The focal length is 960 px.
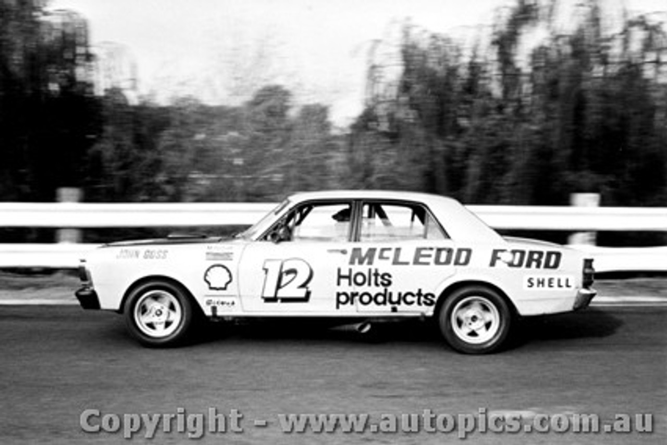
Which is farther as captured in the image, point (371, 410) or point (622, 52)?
point (622, 52)

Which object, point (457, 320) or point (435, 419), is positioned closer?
point (435, 419)

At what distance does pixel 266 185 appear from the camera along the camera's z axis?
45.8ft

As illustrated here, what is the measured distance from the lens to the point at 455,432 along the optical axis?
5.90 meters

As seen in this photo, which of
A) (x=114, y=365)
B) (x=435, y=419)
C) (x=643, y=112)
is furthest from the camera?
(x=643, y=112)

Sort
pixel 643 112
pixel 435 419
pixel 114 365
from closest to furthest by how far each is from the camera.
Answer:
pixel 435 419 → pixel 114 365 → pixel 643 112

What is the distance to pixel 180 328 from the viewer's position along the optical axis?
26.6 ft

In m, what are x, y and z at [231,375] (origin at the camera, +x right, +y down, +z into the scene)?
(-0.77, 1.16, 7.24)

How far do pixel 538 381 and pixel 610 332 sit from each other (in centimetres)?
205

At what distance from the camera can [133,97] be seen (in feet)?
46.2

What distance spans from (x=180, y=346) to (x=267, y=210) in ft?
11.8

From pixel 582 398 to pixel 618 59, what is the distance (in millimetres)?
7802

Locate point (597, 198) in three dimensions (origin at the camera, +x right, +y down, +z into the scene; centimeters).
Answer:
(328, -30, 1189)

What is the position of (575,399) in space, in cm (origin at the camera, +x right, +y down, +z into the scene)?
(167, 123, 661)

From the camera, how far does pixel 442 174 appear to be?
13453 mm

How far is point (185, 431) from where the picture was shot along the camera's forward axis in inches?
233

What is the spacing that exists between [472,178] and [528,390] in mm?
6753

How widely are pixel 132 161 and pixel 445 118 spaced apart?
4574 millimetres

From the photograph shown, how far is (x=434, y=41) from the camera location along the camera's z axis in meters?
13.7

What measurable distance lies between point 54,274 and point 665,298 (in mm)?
7434

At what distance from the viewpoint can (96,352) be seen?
804 centimetres

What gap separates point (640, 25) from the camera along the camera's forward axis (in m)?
13.3

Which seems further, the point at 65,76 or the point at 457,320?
the point at 65,76
